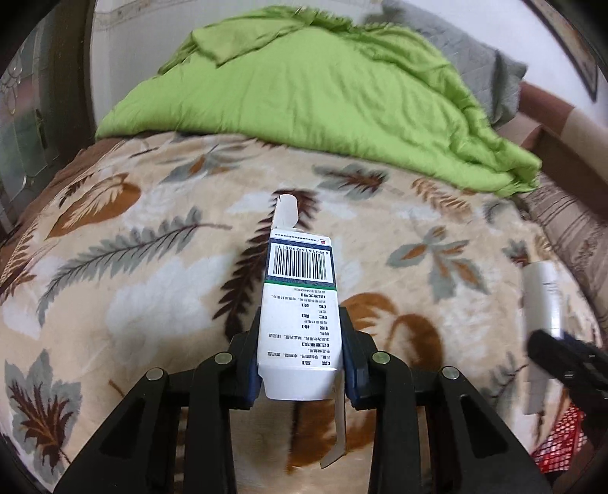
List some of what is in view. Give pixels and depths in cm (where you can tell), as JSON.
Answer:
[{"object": "bottle", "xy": [539, 300]}, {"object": "small white-and-blue medicine carton", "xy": [298, 304], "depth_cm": 9.9}, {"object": "red mesh basket", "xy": [559, 445]}, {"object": "loose white strip", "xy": [341, 428]}]

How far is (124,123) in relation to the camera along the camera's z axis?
353 mm

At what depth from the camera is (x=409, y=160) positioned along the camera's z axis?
1.440 feet

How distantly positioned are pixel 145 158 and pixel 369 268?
398 millimetres

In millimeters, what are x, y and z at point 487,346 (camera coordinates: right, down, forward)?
(189, 95, 169)

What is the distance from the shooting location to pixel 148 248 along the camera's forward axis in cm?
19.9

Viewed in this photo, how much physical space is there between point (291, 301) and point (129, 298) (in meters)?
0.154

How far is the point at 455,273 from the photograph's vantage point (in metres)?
0.246

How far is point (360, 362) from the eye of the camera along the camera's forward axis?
0.250ft

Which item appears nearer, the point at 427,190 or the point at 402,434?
the point at 402,434

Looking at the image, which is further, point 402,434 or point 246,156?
point 246,156

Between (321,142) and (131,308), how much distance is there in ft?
1.377

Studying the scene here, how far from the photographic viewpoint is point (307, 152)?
0.425m

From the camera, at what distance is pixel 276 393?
3.49 inches

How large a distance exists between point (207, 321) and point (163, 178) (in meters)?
0.245

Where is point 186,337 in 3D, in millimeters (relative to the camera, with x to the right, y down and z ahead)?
(-83, 60, 145)

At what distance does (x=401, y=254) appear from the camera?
256 millimetres

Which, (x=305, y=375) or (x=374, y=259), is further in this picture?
(x=374, y=259)
